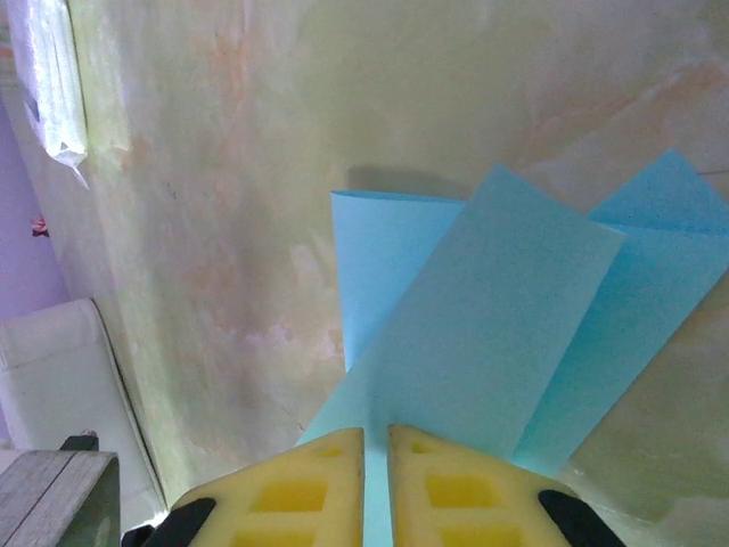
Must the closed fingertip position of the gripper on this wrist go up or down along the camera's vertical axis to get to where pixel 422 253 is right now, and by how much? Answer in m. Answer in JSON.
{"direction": "up", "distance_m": 0.041}

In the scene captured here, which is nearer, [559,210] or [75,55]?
[559,210]

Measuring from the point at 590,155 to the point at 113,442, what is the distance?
496mm

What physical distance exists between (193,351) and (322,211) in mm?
163

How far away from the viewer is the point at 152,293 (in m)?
0.283

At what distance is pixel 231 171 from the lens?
0.160 m

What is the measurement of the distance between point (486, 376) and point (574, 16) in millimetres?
66

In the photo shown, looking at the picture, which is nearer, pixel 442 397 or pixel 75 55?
pixel 442 397

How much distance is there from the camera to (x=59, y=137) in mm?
287

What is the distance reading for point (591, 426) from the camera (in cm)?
8.1

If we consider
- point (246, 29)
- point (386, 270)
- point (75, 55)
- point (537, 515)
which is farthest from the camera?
point (75, 55)

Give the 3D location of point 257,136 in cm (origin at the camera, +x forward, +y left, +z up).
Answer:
(14.1, 3.5, 4.4)

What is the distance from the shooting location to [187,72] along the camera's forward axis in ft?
0.549

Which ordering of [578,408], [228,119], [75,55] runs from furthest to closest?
1. [75,55]
2. [228,119]
3. [578,408]

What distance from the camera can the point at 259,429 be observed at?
0.206 meters

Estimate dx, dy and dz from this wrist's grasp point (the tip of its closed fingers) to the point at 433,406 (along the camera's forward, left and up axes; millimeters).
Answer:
(6, -13, 7)

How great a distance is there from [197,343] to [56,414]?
0.274m

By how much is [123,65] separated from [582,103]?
22.7 cm

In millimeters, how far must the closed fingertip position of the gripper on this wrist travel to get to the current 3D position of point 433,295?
34

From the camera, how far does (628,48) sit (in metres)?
0.063

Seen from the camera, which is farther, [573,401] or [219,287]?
[219,287]

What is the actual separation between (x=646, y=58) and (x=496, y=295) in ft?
0.148

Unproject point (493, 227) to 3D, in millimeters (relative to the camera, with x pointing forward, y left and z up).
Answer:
(85, -24, 9)

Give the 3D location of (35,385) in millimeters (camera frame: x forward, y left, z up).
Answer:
(401, 304, -102)

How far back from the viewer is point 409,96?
3.68 inches

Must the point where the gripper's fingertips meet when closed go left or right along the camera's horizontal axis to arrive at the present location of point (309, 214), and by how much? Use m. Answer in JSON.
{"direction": "left", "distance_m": 0.019}

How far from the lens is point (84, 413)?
1.382 feet
